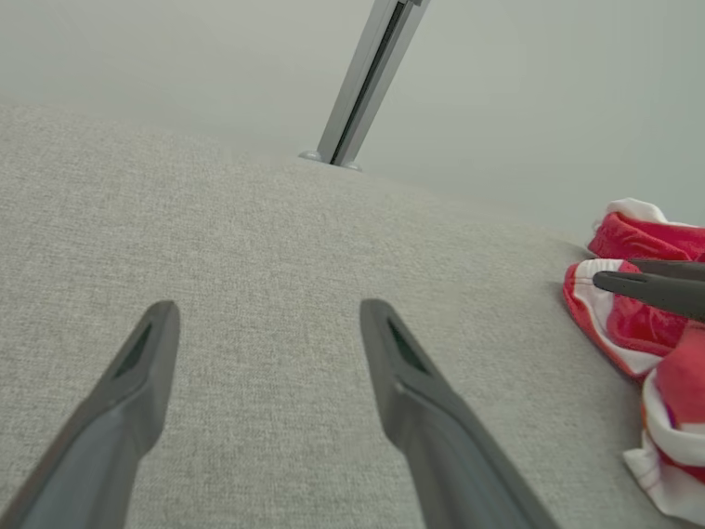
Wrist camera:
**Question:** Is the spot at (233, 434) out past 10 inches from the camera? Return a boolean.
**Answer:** false

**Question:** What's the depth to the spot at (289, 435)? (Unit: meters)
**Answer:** It's roughly 0.156 meters from the lens.

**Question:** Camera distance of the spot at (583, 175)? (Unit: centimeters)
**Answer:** 84.7 centimeters.

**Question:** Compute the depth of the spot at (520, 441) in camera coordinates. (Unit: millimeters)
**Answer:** I'd say 204 millimeters.

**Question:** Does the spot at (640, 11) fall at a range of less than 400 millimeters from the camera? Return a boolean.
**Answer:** false

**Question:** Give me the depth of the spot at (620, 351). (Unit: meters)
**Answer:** Its depth is about 0.277 meters.

